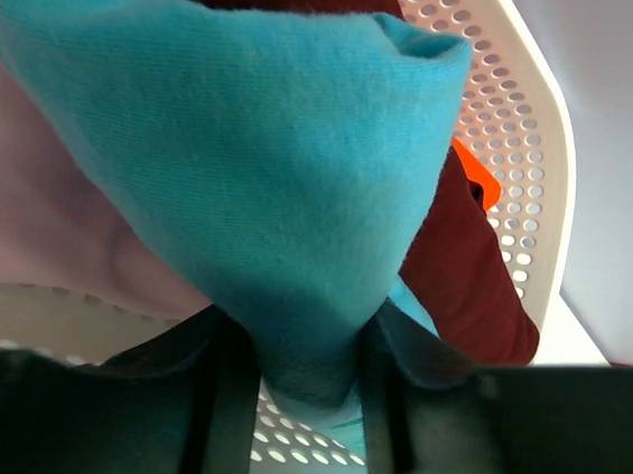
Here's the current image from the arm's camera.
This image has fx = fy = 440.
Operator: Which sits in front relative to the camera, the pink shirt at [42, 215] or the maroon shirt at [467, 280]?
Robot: the pink shirt
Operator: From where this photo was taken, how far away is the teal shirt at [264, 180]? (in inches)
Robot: 2.8 in
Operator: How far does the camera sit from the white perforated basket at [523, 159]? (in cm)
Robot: 28.2 cm
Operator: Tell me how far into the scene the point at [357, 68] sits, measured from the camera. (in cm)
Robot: 6.3 cm
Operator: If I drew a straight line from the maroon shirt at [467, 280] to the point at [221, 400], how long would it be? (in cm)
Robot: 15.0 cm
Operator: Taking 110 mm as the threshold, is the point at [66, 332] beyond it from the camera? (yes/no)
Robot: yes
